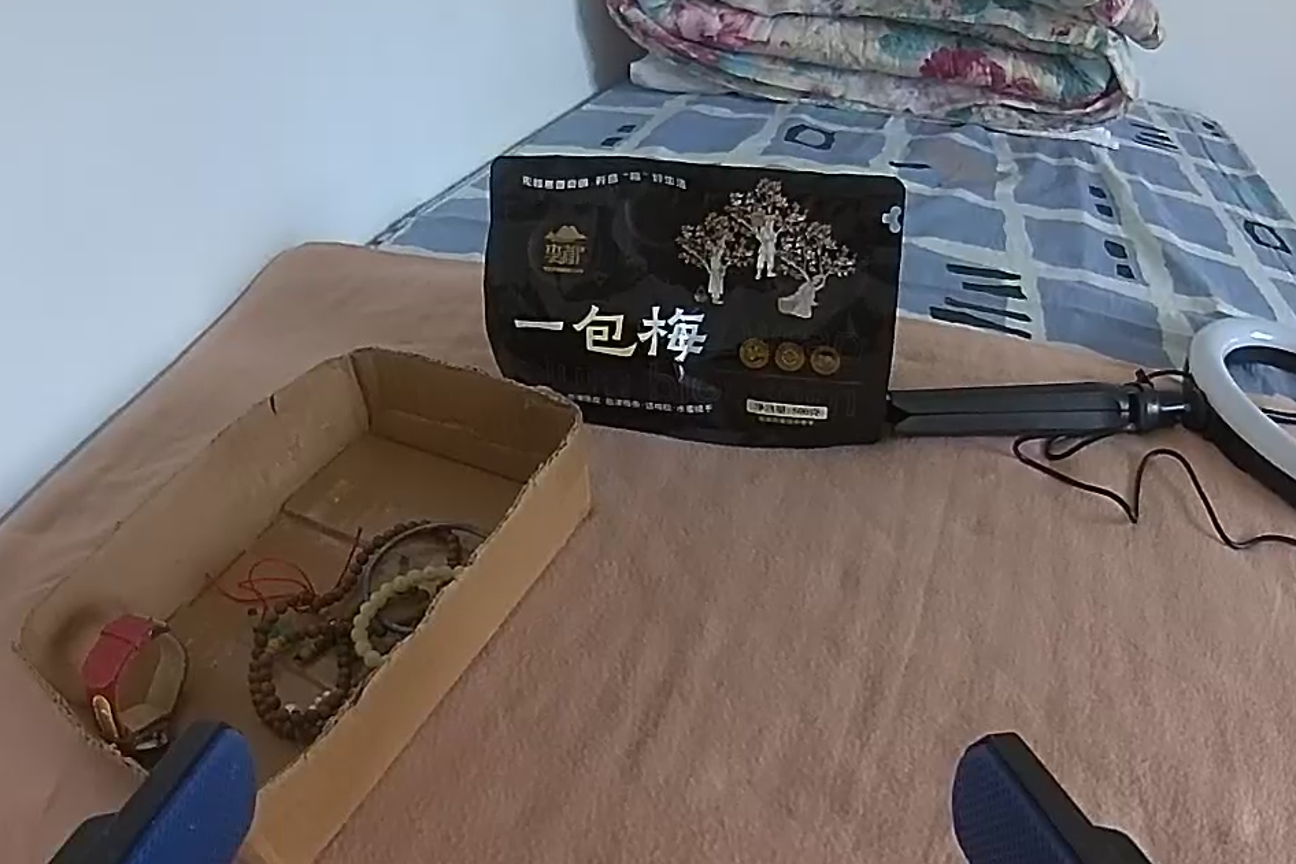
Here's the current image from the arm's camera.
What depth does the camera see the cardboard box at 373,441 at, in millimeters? Relative to the camera, the cardboard box at 373,441 sits at a depth of 492 millimeters.
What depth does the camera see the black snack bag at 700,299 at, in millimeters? Relative to the camera, the black snack bag at 700,299 sits at a depth of 463 millimeters.
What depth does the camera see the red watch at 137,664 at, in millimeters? Relative to the camera, the red watch at 137,664 sits at a depth of 313 millimeters.
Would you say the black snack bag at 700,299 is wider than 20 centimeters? No
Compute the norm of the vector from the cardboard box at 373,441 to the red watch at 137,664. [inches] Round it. In the real scene, the cardboard box at 373,441 and the red watch at 137,664 are separated by 8 inches, point to point.
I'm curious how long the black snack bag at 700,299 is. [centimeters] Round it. Taking its longest dimension, the black snack bag at 700,299 measures about 23 centimeters.
